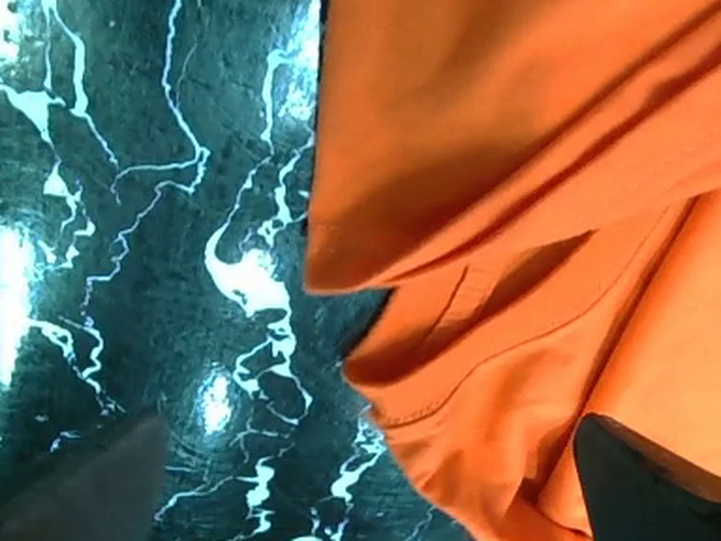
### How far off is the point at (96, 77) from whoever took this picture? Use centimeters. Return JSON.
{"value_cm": 15.5}

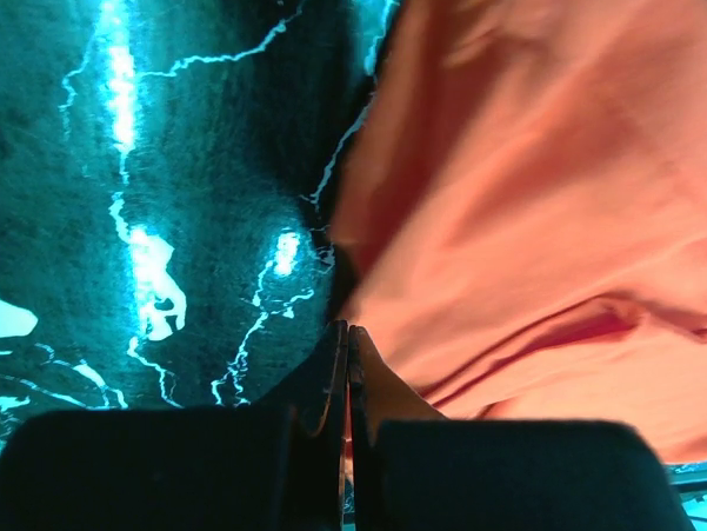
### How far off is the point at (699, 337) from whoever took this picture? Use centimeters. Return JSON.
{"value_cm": 19.0}

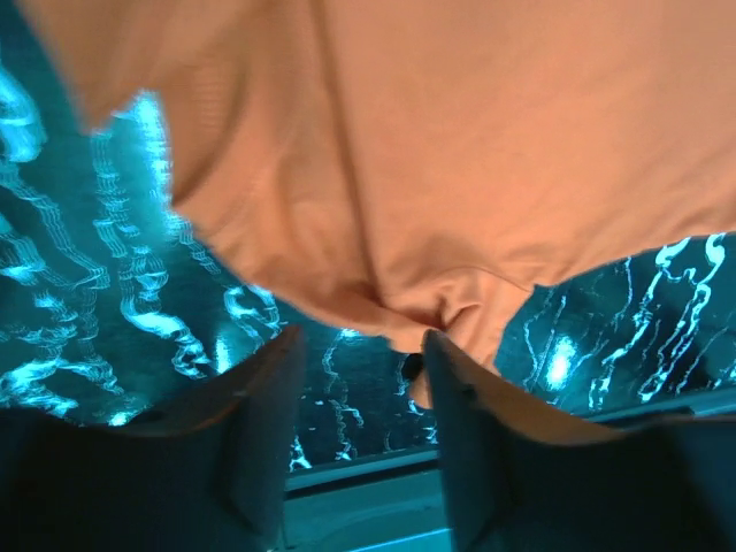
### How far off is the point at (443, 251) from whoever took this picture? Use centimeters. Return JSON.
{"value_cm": 26.1}

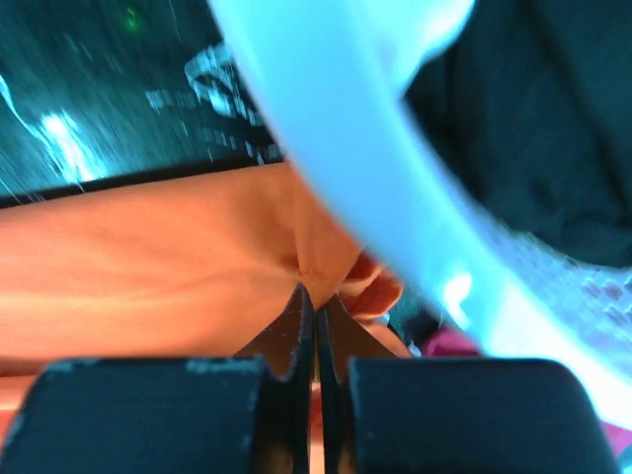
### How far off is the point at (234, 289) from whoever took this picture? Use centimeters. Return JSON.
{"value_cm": 15.5}

